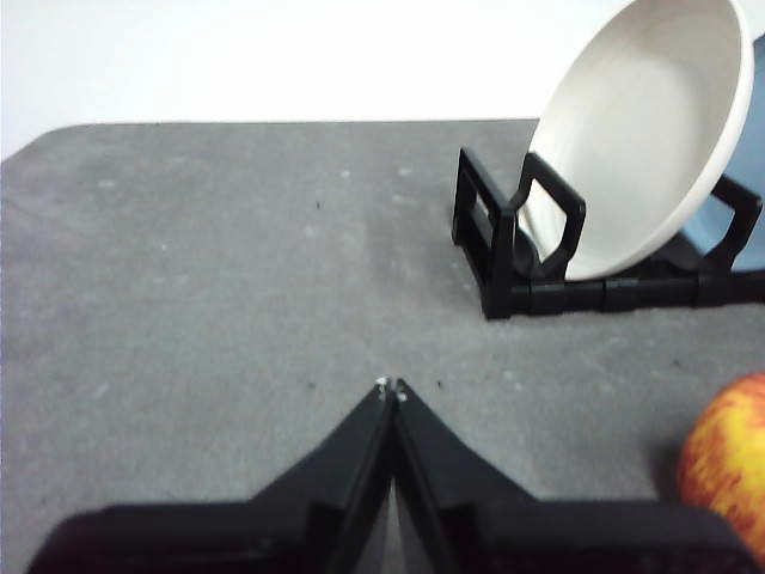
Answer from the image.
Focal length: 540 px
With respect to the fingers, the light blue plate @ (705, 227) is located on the right.
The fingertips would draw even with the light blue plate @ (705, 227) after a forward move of 30.3 cm.
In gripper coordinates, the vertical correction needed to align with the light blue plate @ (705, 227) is 3.4 cm down.
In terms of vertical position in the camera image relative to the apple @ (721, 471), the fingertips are further up.
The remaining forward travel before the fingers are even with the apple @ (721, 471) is 4.7 cm.
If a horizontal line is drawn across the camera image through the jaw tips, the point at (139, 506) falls below it.
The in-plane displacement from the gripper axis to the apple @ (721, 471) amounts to 12.0 cm to the right and 6.0 cm down.
